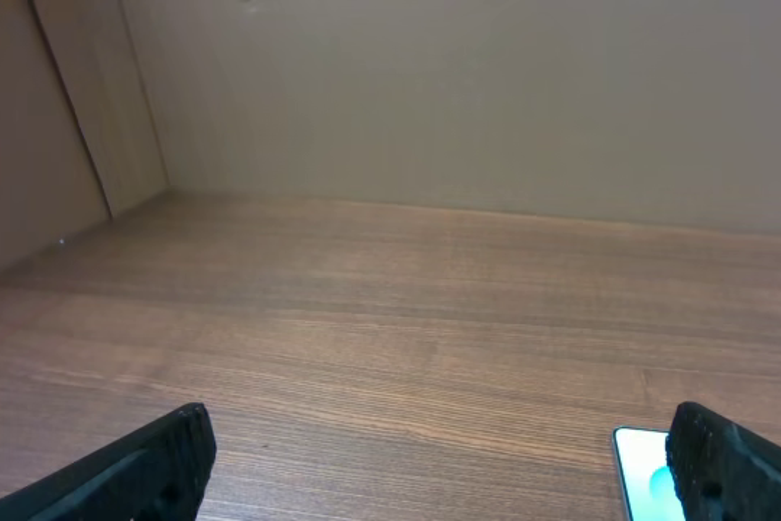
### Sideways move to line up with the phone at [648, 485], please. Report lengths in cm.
right by 12.2

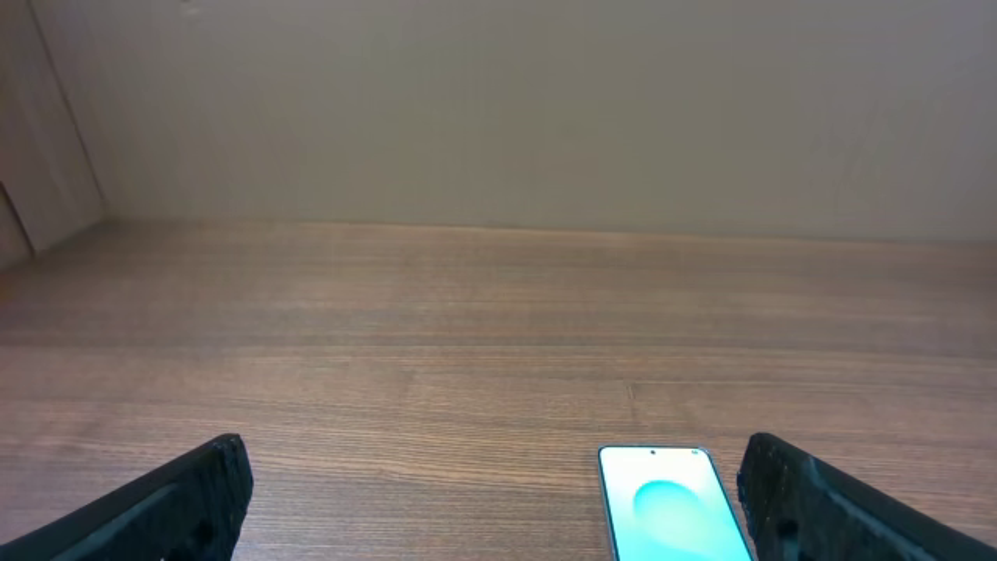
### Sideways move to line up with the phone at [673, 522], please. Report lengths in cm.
right by 9.7

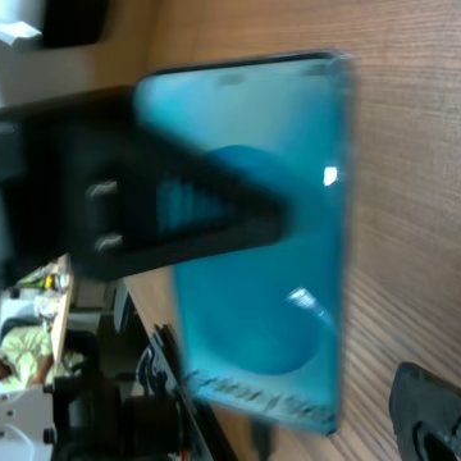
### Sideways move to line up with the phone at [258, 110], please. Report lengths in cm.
right by 1.9

